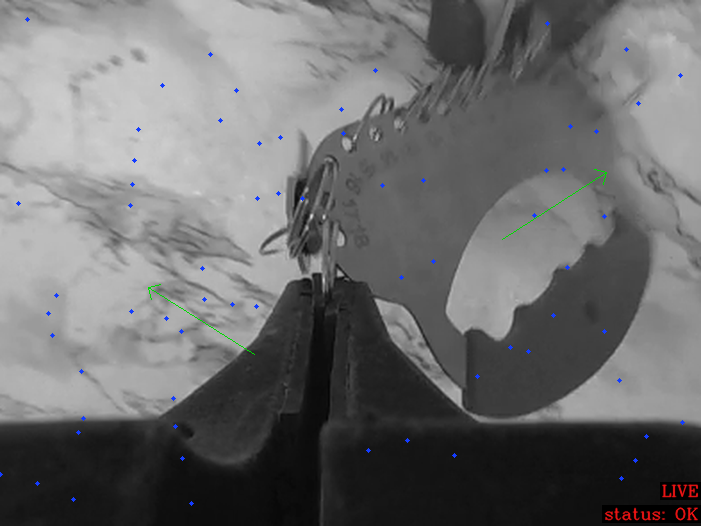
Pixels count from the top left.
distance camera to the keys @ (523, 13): 23.2 centimeters.
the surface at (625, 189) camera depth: 25.7 centimeters.
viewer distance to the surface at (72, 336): 34.6 centimeters.
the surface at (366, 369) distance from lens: 9.3 centimeters.
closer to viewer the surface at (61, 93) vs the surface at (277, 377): The surface at (277, 377).
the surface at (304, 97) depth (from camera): 28.0 centimeters.
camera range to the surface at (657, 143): 24.9 centimeters.
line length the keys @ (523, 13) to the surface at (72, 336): 25.6 centimeters.
